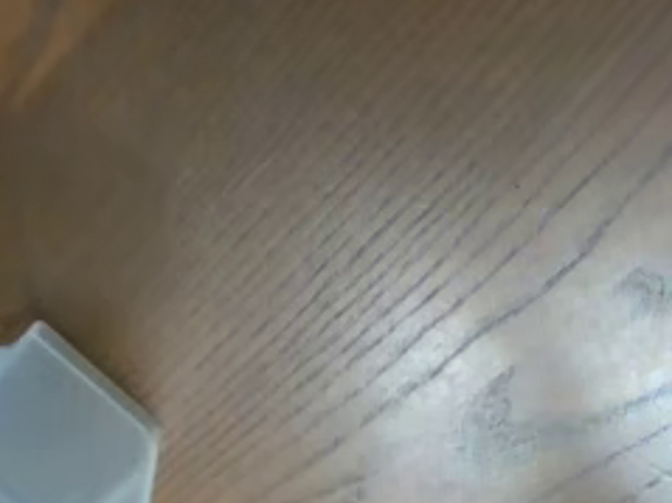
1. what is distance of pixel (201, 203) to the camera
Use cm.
About 30.1 cm
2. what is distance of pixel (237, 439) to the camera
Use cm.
About 34.0 cm
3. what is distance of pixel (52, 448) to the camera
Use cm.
About 34.2 cm
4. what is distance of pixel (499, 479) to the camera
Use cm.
About 34.3 cm
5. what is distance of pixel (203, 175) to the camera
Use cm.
About 29.7 cm
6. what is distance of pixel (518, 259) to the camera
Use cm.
About 30.3 cm
